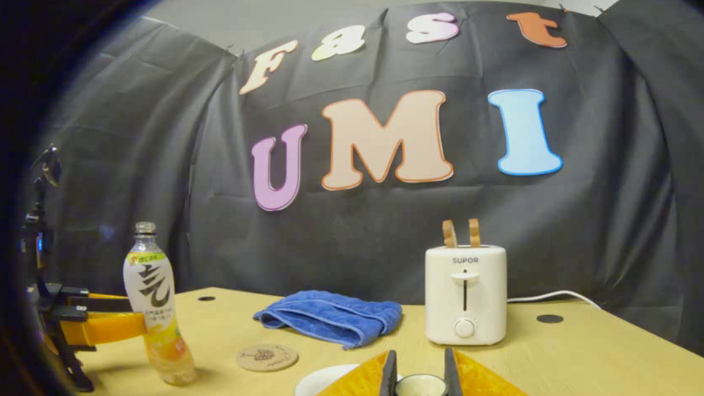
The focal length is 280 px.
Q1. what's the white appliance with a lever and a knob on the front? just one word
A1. toaster

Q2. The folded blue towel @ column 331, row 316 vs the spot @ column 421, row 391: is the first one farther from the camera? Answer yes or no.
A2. yes

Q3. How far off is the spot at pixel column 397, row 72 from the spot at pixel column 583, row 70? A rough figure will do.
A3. 62 centimeters

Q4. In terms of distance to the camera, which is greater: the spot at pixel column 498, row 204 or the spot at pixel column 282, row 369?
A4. the spot at pixel column 498, row 204

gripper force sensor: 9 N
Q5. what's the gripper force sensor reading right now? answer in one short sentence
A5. the gripper force sensor reads 9 N.

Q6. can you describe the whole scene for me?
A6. a light wooden surface holds several everyday items, including a drink bottle, a crumpled blue cloth, a round flat disc and a white appliance with a cord. behind it hangs a dark fabric backdrop with colorful cutout letters on it. orange gripper fingers show at the bottom, and there's another orange and black gripper on the left by the bottle.

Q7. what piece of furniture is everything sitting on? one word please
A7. table

